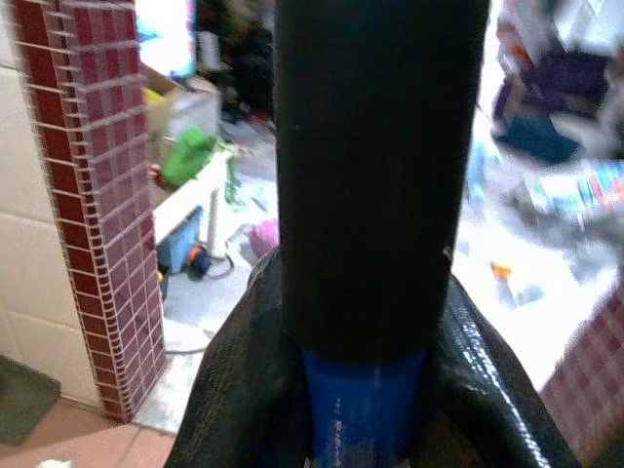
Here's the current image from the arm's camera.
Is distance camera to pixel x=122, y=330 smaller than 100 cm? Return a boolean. true
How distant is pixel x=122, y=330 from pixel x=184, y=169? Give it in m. 0.495
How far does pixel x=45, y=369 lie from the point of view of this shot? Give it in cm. 84.4
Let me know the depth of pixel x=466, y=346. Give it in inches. 2.4
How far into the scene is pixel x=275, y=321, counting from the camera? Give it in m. 0.063
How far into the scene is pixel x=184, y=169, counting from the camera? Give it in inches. 42.9
